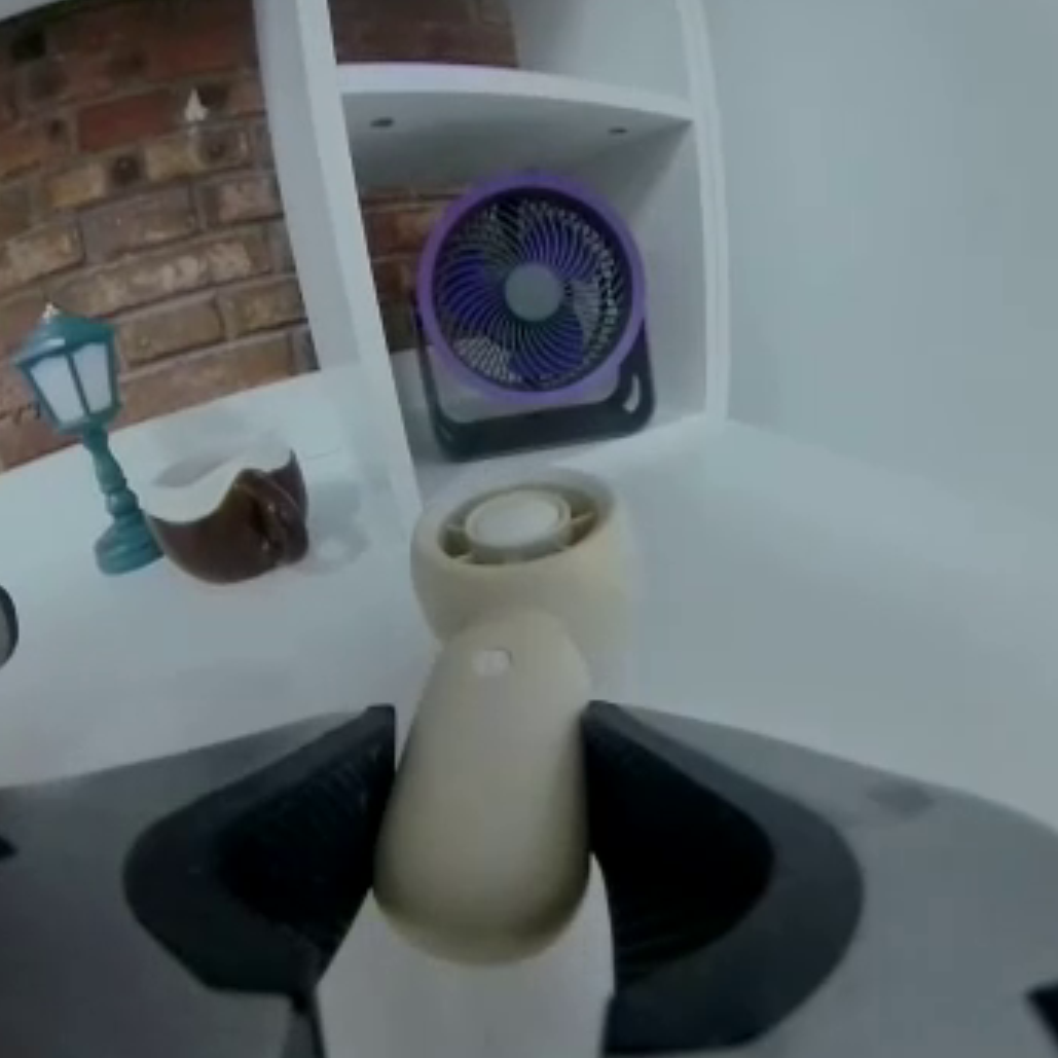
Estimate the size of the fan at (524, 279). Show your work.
Physical size ≈ 18.9 cm
Edge pixels: (509, 176), (550, 444)
Size in the image = sqrt((550 - 509)^2 + (444 - 176)^2) = 271 px
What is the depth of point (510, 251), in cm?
28.6
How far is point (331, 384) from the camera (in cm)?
39.0
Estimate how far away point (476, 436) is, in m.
0.35
